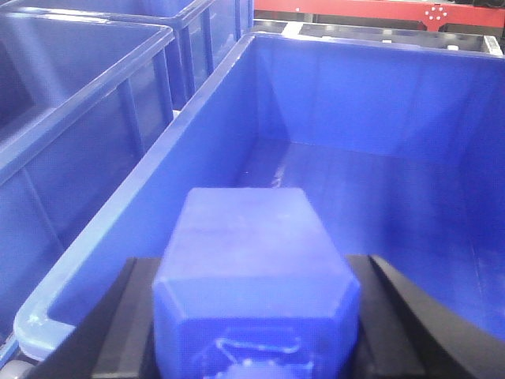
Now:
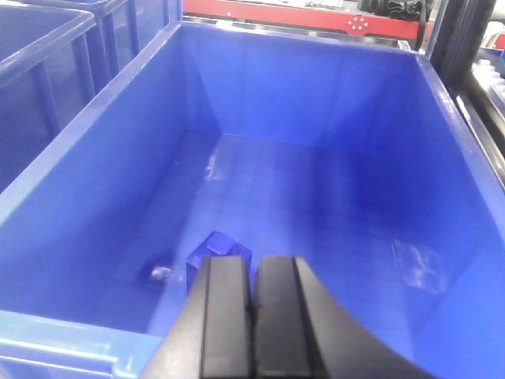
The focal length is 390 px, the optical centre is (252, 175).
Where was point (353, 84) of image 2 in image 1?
[435, 91]
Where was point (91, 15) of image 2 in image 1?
[170, 29]
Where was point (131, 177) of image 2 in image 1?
hidden
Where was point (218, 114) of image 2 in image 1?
[289, 123]
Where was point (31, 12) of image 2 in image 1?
[115, 29]
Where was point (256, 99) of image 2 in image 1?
[327, 108]
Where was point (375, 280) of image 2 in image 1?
[456, 307]
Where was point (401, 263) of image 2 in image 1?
[486, 290]
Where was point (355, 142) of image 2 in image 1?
[435, 152]
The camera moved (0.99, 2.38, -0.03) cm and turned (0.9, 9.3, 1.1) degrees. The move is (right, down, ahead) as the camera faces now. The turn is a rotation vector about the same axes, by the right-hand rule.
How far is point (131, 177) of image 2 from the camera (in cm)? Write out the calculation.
In image 1: hidden, so can't triangulate
Depth by eye ≈ 43.0 cm
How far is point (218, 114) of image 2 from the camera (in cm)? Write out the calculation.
In image 1: (289, 123)
Lens distortion: small
Corrected for the turn = (289, 123) rotated by (-0.9, -9.3, -1.1) degrees = (225, 129)
Shift in y = 129 - 114 = 15 px
Pixels from centre = 129 - 175 = -46 px
Depth = (focal length × move down - pixels from centre × move ahead) / shift = (390 × 2.38 - (-46) × (-0.03)) / 15 = (928.2 - 1.38) / 15 = 926.82 / 15 = 61.8 cm
